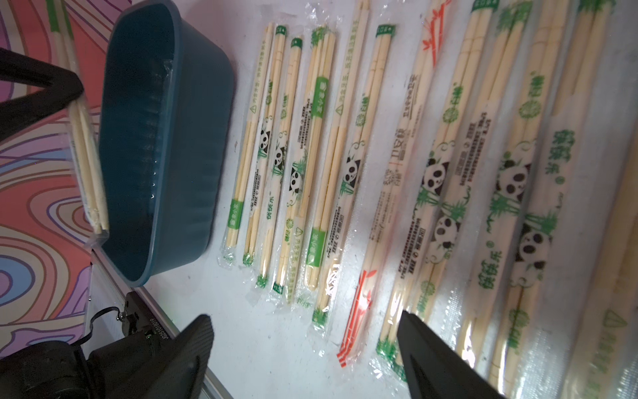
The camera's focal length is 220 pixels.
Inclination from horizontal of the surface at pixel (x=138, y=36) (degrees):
85
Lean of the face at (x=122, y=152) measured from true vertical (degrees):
3
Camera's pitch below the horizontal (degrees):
59
